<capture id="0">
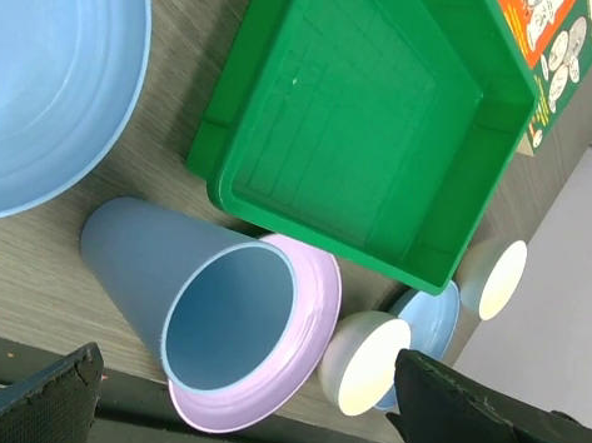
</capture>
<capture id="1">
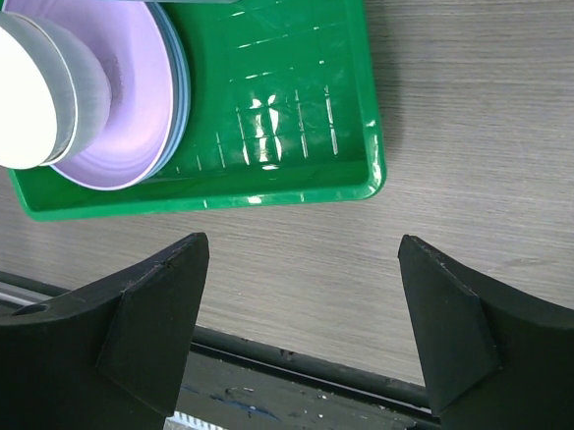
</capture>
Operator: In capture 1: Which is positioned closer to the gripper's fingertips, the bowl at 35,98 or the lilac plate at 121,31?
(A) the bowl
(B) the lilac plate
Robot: A
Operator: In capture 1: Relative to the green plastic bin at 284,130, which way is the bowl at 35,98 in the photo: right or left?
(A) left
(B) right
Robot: A
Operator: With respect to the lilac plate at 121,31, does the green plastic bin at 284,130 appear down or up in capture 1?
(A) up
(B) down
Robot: B
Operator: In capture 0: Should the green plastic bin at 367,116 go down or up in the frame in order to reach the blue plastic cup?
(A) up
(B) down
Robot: B
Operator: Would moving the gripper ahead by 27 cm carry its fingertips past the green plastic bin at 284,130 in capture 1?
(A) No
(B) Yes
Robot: B
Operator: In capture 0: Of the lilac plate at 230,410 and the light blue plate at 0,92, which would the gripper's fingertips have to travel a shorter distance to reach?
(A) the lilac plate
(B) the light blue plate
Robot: B
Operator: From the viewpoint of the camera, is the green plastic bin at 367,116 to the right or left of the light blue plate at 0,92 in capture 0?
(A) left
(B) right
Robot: B
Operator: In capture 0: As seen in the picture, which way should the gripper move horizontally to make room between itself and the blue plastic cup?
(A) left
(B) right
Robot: B
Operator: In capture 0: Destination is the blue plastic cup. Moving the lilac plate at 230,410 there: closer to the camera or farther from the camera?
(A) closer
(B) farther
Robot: A
